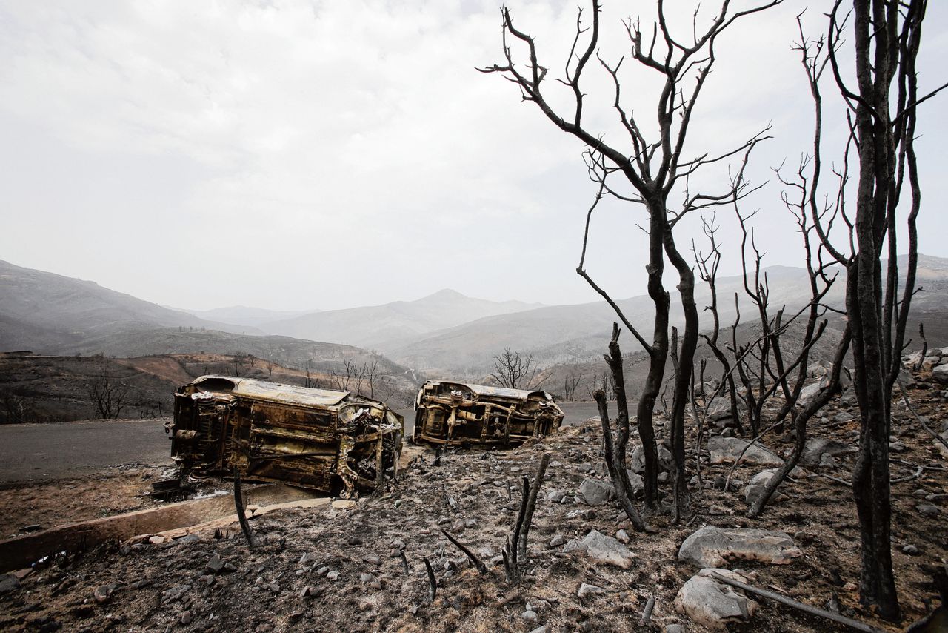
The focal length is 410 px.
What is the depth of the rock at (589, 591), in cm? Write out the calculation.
Edge pixels: (580, 586), (604, 591)
True size ≈ 17.9 cm
Size in pixels = √((604 − 580)² + (591 − 586)²) = 25 px
Distance from the camera = focal length × true size ÷ size in pixels = 410 × 17.9 ÷ 25 = 293.6 cm
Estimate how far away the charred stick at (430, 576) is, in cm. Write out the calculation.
Edge pixels: (427, 557), (435, 599)
True size ≈ 31.0 cm
Size in pixels = √((435 − 427)² + (599 − 557)²) = 43 px
Distance from the camera = focal length × true size ÷ size in pixels = 410 × 31.0 ÷ 43 = 295.6 cm
